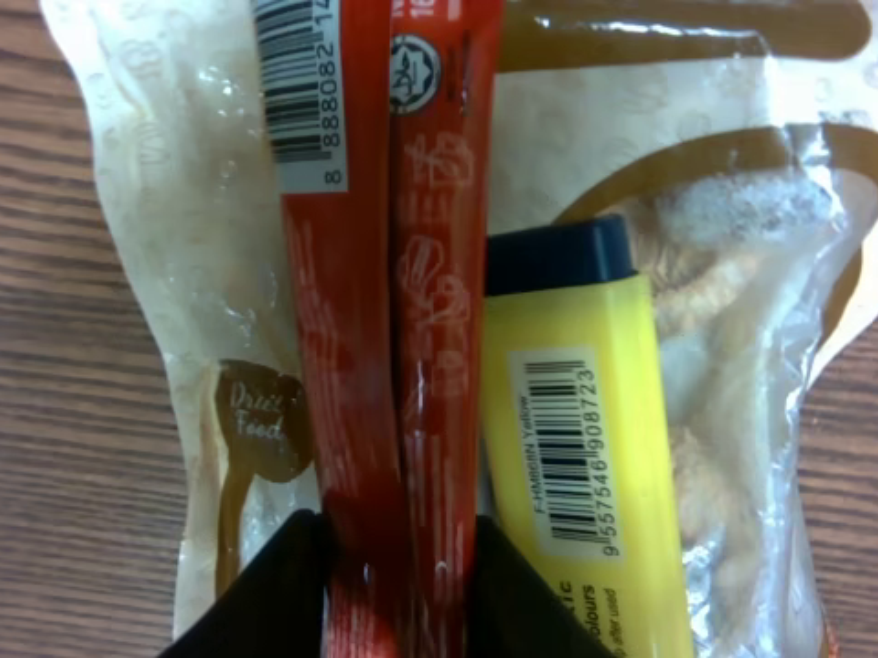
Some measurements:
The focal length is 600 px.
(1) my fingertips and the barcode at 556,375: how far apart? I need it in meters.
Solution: Around 0.04 meters
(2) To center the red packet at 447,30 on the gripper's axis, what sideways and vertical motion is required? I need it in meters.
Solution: Right 0.01 meters; up 0.07 meters
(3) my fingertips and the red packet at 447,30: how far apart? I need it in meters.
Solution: Around 0.07 meters
